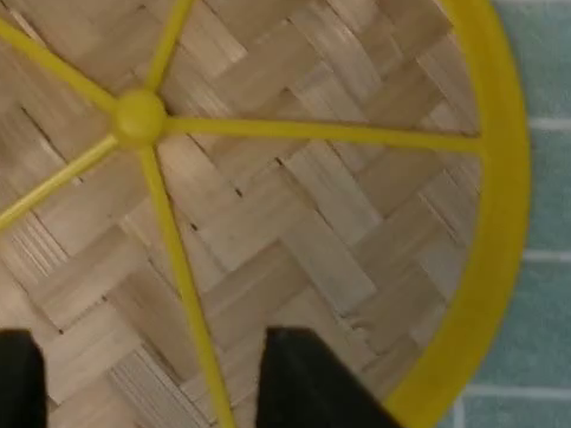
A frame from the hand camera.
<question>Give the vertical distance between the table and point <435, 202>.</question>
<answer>Its height is 22mm.</answer>
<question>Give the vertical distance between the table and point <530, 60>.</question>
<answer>Its height is 0mm.</answer>
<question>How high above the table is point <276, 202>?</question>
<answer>It's 29mm up.</answer>
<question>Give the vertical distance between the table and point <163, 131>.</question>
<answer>Its height is 34mm.</answer>
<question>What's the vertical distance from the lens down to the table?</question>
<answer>It's 306mm up.</answer>
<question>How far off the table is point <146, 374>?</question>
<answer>It's 27mm up.</answer>
